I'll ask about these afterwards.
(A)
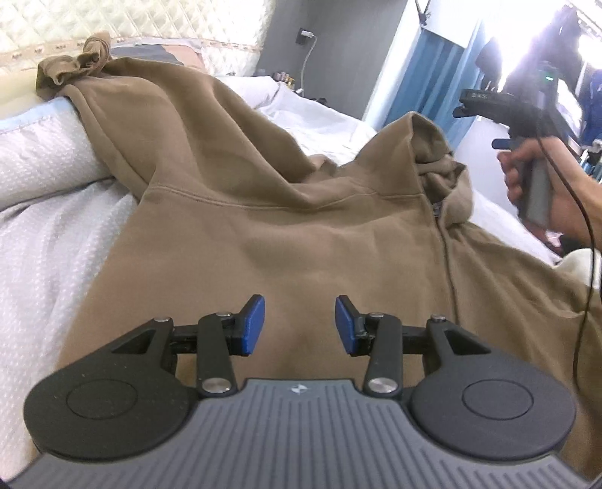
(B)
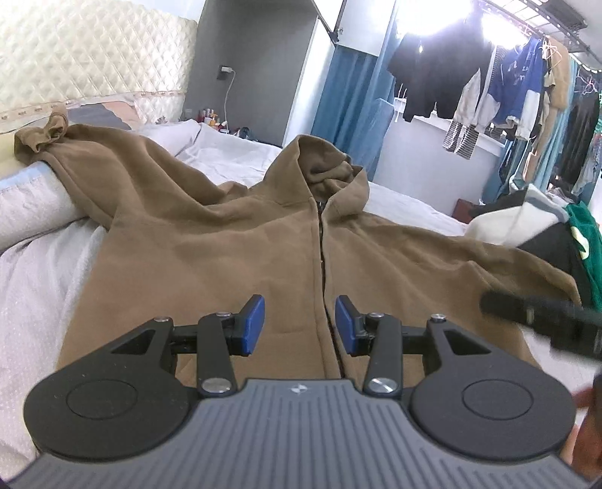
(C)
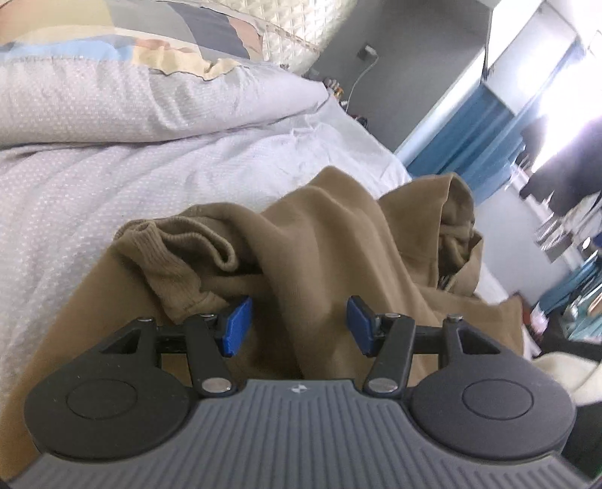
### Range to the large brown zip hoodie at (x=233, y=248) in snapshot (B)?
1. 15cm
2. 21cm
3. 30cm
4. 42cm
4

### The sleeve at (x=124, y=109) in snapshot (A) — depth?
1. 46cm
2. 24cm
2

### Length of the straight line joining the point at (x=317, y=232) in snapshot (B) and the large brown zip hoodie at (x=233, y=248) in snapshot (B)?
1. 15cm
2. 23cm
1

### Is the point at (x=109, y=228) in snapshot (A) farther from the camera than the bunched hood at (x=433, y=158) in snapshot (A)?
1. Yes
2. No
2

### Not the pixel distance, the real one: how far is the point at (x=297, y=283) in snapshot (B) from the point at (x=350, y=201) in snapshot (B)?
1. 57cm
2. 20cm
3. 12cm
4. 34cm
4

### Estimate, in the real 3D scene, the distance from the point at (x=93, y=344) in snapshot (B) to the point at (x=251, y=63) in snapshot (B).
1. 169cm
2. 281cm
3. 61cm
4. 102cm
1

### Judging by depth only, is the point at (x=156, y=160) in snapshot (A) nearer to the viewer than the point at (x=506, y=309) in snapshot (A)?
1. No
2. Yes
2

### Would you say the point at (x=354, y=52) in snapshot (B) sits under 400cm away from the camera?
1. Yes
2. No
1

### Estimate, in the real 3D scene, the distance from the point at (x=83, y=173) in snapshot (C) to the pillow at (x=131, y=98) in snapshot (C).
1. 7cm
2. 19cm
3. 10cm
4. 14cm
3

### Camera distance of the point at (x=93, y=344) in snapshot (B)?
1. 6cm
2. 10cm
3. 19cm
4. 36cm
3

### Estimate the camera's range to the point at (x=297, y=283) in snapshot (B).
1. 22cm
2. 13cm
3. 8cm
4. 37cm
4

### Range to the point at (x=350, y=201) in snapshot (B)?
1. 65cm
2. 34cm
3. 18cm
1

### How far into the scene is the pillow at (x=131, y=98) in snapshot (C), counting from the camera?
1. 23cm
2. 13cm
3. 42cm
1

